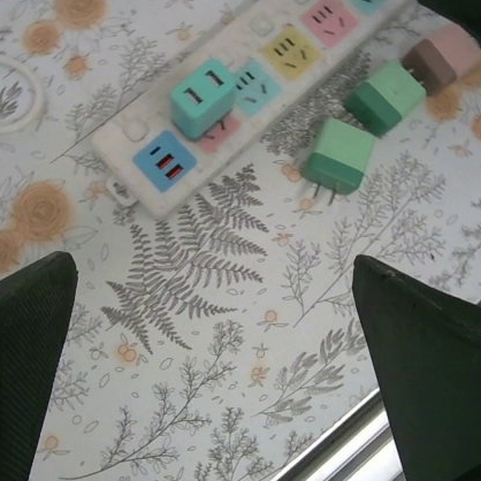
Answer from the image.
How far left or right should I steer the arm to line up with the floral table cover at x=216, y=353?
0.4 cm to the right.
How far should I advance the hand so its fingertips are level with the floral table cover?
4.7 cm.
Which side of the fingers is the blue USB block at x=204, y=98 on, and how far over?
0.6 cm to the left.
Advance the TCP 25 cm along its approach direction: would it remain short of the blue USB block at x=204, y=98? Yes or no?
No.
